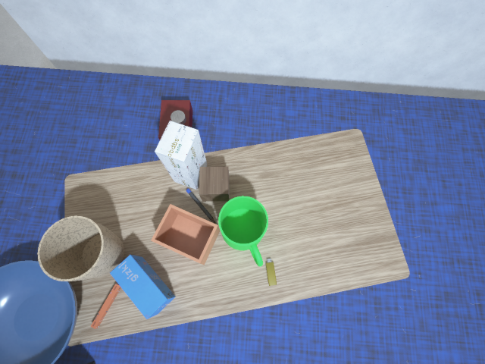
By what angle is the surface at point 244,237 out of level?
~0 degrees
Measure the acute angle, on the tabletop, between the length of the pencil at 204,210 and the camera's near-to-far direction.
~44 degrees
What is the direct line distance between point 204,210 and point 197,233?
~45 millimetres
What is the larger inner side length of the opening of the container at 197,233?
~82 millimetres
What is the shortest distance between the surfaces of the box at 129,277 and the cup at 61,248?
~9 millimetres
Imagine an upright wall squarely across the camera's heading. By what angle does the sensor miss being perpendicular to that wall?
~18 degrees
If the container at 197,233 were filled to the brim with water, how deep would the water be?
~59 millimetres
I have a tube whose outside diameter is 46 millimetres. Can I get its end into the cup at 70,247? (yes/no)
yes
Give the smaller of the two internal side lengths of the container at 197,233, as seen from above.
~59 millimetres
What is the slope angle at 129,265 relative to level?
~0 degrees
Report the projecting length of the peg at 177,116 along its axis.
~13 millimetres
